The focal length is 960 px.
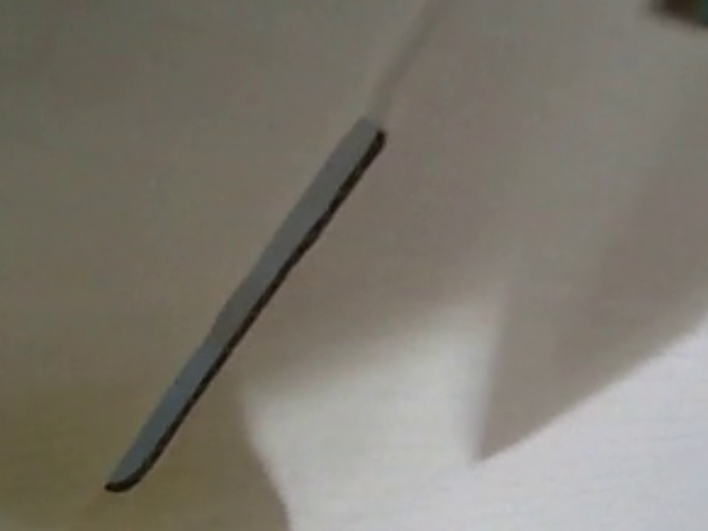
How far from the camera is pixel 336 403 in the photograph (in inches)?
3.31

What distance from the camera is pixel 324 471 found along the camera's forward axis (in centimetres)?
9.3

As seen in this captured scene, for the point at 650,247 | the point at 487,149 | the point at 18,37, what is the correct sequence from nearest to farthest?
the point at 18,37, the point at 487,149, the point at 650,247

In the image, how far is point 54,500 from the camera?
76 millimetres

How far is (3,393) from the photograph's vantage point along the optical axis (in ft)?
0.209

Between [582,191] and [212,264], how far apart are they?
31 millimetres

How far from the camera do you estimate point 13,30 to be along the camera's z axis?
0.045 metres

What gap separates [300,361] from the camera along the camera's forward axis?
0.076 meters

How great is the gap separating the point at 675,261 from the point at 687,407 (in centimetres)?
4.2

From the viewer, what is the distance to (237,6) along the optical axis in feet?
0.164

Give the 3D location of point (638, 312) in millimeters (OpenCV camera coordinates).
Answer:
(29, 5, 97)

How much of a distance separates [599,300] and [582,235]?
0.042 feet

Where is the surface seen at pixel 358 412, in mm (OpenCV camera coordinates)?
(1, 14, 87)

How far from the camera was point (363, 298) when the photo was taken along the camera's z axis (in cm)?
7.3

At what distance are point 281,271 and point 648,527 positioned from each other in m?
0.126

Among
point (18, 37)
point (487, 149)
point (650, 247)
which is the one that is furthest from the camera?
point (650, 247)

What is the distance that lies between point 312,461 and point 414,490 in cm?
2.1

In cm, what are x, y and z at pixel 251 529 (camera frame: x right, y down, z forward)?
(-1.0, 2.7, 9.6)

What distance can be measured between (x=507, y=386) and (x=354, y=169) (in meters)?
0.042

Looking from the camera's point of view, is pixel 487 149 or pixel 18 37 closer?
pixel 18 37

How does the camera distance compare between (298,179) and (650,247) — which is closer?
(298,179)

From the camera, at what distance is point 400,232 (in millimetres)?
69

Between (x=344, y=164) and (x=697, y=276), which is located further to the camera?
(x=697, y=276)
